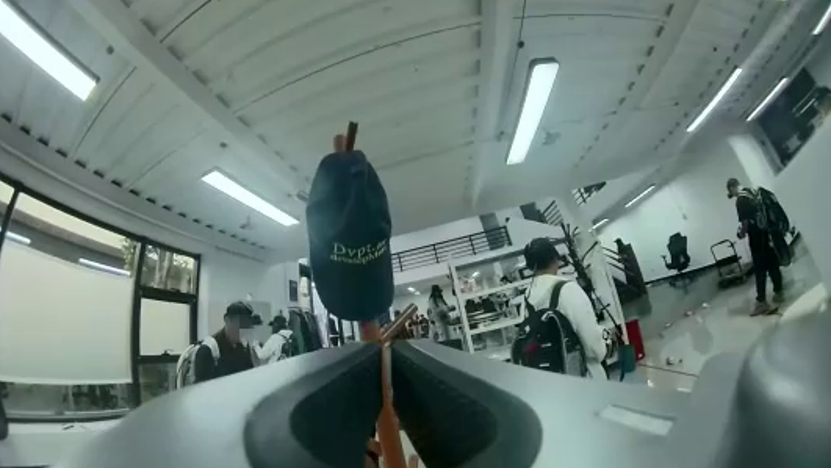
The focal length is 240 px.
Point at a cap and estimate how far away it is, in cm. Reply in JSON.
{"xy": [349, 227], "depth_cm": 28.9}
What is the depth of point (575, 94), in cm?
174.1
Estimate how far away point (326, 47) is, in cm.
121.3
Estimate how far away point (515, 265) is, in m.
2.978
